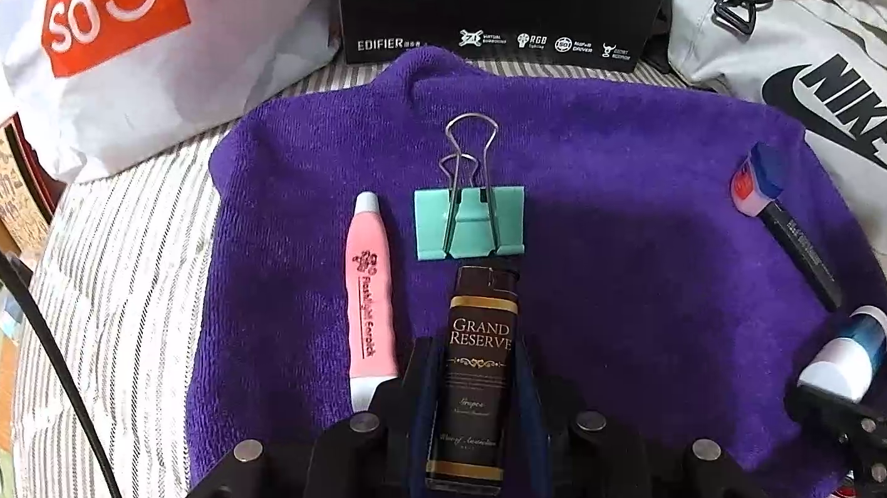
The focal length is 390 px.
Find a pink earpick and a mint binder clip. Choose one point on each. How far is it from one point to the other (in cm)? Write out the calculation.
Pink earpick: pixel (372, 299), depth ≈ 12.5 cm
Mint binder clip: pixel (470, 222), depth ≈ 14.3 cm
Offset in the image plane ≈ 4.2 cm
Depth offset = 14.3 - 12.5 = 1.8 cm
Total distance = sqrt(offset in the image plane^2 + depth offset^2) = sqrt(4.2^2 + 1.8^2) = 4.6 cm
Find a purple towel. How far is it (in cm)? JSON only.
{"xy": [638, 205], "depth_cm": 17.4}
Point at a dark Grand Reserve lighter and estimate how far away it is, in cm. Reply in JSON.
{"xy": [478, 368], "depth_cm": 11.6}
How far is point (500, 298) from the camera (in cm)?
12.9
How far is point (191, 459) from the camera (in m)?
0.07
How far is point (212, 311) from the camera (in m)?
0.10
